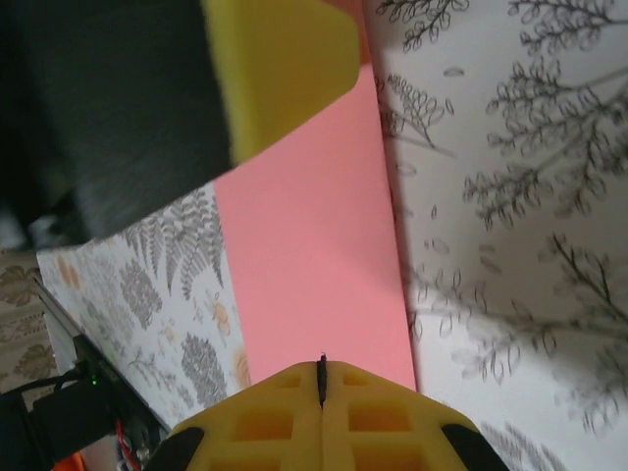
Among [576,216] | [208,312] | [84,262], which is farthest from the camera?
[84,262]

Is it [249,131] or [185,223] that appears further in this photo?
[185,223]

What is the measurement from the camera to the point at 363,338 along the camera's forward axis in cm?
13.4

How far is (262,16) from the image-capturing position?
2.63 inches

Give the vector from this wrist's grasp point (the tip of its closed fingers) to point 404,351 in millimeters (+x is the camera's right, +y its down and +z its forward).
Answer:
(27, 2, 30)

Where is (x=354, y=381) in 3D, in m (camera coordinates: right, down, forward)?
(0.008, 0.031, 0.080)

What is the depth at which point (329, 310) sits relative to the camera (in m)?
0.143

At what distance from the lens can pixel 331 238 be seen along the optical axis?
134 millimetres

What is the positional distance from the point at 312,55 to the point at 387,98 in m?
0.035

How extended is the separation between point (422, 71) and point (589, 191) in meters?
0.048

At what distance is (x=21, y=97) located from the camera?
65 millimetres

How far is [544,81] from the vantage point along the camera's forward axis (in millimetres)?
81

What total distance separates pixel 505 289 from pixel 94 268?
1.171ft

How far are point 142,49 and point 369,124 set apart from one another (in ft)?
0.219

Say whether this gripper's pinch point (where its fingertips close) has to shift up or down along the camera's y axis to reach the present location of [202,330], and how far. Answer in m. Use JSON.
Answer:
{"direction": "down", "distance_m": 0.020}

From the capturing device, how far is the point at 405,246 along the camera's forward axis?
0.376 ft

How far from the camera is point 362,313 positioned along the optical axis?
132 mm

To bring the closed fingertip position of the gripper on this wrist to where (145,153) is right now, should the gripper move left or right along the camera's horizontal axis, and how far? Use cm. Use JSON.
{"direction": "left", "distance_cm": 3.3}

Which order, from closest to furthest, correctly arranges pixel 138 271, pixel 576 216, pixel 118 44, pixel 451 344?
pixel 118 44 → pixel 576 216 → pixel 451 344 → pixel 138 271

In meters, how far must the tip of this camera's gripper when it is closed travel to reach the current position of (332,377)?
0.014

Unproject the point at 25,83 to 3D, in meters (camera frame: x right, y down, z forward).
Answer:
(-0.049, -0.025, 0.063)

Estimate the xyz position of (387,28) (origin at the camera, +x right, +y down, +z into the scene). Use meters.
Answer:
(0.019, -0.055, 0.102)

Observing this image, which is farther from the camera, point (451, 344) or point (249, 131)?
point (451, 344)

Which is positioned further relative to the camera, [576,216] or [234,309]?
[234,309]

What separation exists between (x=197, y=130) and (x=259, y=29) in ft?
0.068

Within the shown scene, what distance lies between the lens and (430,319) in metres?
0.115
